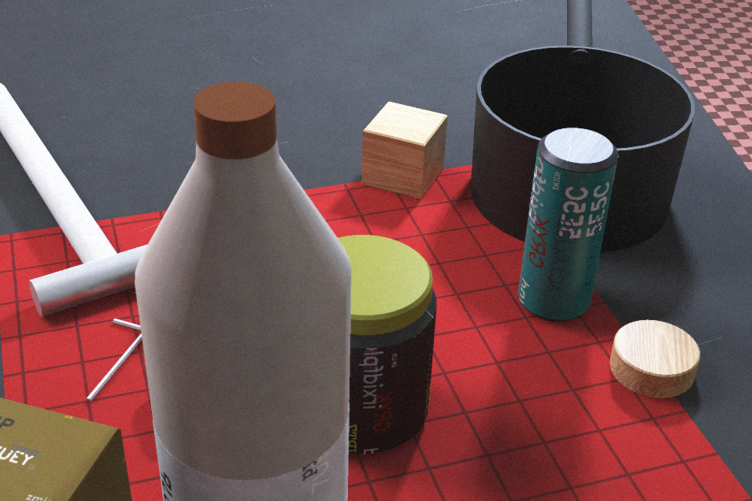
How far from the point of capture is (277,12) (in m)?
1.192

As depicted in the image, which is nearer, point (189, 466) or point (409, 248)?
point (189, 466)

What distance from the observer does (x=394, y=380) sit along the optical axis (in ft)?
2.111

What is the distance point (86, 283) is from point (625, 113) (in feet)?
1.554

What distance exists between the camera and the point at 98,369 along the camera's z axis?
0.737 m

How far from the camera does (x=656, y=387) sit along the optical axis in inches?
28.45

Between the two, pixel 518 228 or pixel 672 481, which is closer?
pixel 672 481

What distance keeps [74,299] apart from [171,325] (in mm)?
380

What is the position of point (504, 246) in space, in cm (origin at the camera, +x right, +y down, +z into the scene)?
(10.0, -0.3, 86.0)

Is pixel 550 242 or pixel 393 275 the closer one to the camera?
pixel 393 275

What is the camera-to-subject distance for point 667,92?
35.48 inches

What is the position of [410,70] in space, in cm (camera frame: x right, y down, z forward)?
(3.5, -18.0, 109.4)

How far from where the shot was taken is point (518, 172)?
834 millimetres

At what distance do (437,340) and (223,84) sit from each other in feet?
1.282

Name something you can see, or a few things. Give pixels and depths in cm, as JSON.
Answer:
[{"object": "can", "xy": [566, 222], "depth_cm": 73.3}, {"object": "bottle", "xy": [246, 320], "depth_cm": 41.4}]

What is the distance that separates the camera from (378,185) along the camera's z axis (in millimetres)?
917

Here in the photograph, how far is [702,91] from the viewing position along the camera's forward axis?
107.70 inches

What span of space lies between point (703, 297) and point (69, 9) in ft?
2.442
